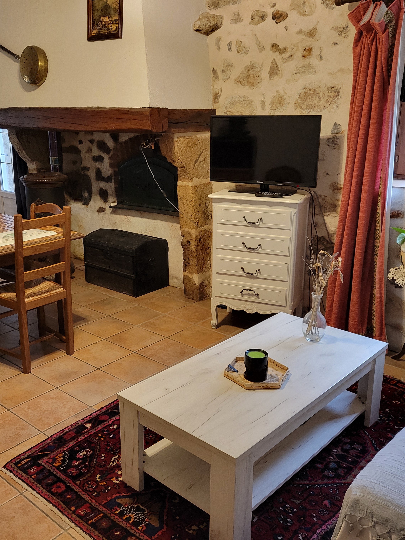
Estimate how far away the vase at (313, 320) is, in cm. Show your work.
Opposite edges: (321, 294), (307, 340)
Physical size ≈ 23.7 cm
Size in the image = sqrt((321 - 307)^2 + (340 - 294)^2) = 48 px
Focal length ≈ 540 px
Depth = focal length * physical size / size in the image = 540 * 23.7 / 48 = 266.6 cm
